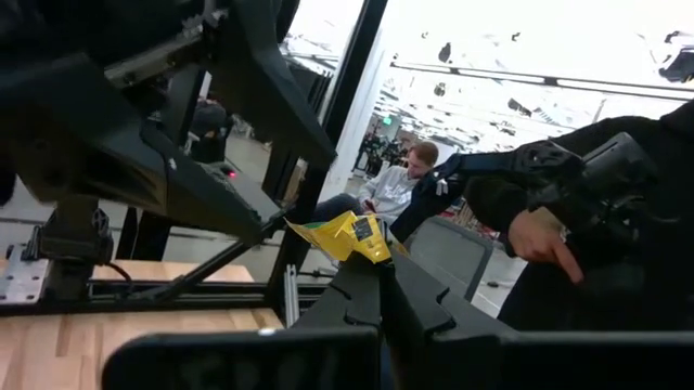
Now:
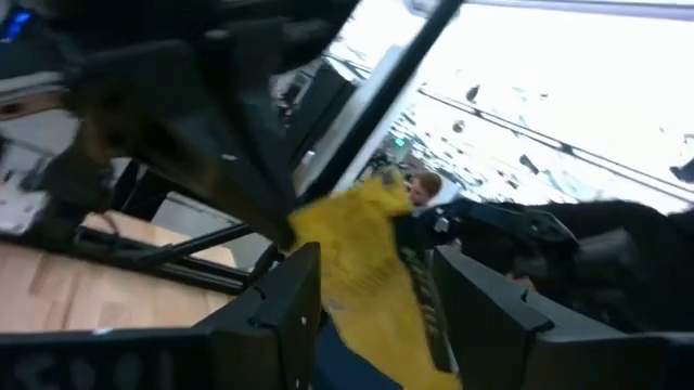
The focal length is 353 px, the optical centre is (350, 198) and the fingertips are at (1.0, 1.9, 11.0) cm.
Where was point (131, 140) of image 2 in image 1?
[71, 174]
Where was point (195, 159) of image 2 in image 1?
[141, 176]
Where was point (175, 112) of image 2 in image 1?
[99, 128]
